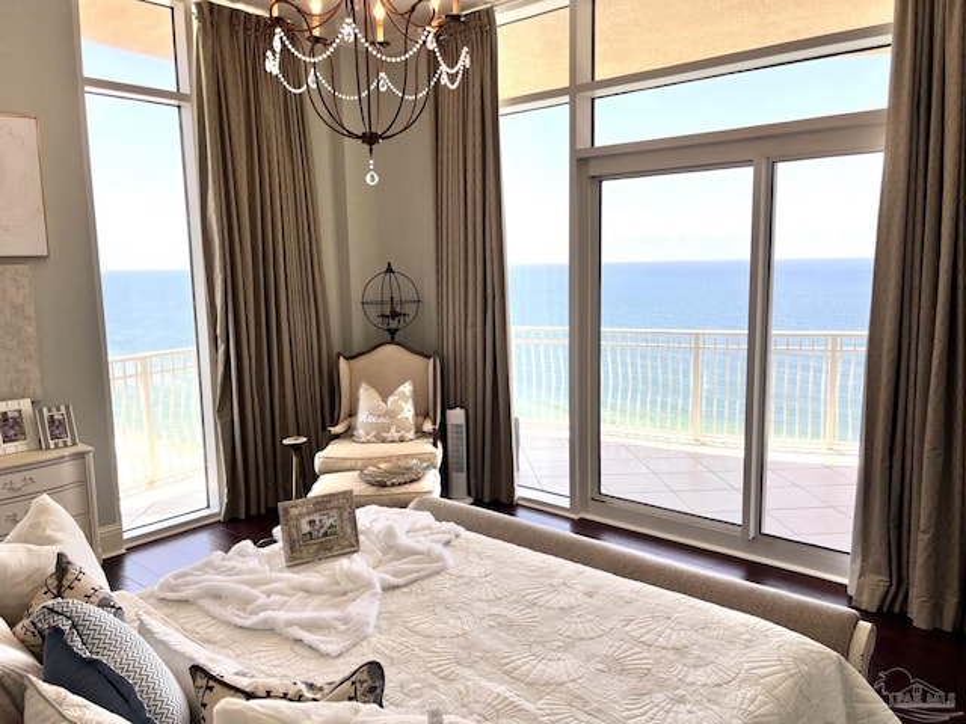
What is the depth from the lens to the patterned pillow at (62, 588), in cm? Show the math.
Edge pixels: (95, 580), (32, 653)
Physical size parallel to the image plane ≈ 22.6 cm
Apparent size = √((95 - 32)² + (653 - 580)²) = 96 px
Focal length ≈ 720 px
Depth = focal length × physical size / apparent size = 720 × 22.6 / 96 = 169.5 cm
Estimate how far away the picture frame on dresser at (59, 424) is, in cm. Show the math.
Edge pixels: (53, 405), (60, 448)
Physical size parallel to the image plane ≈ 22.1 cm
Apparent size = √((60 - 53)² + (448 - 405)²) = 44 px
Depth = focal length × physical size / apparent size = 720 × 22.1 / 44 = 361.6 cm
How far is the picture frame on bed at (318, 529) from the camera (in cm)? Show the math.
Edge pixels: (281, 535), (357, 522)
Physical size parallel to the image plane ≈ 25.7 cm
Apparent size = √((357 - 281)² + (535 - 522)²) = 77 px
Depth = focal length × physical size / apparent size = 720 × 25.7 / 77 = 240.3 cm
